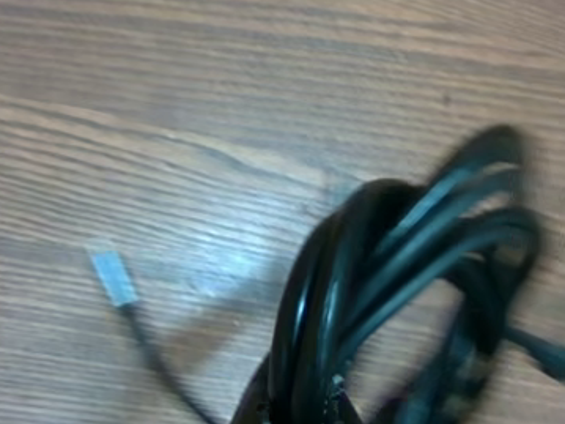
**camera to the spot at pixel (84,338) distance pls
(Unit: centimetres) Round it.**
The camera is 25 centimetres from the spot at pixel (84,338).

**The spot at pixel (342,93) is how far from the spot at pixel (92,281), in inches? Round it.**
About 7 inches apart.

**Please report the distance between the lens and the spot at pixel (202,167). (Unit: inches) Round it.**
Estimated at 11 inches.

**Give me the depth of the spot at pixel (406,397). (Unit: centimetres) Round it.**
The camera is 27 centimetres from the spot at pixel (406,397).

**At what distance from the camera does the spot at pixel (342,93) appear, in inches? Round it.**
12 inches.

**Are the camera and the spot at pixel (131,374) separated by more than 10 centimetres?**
yes

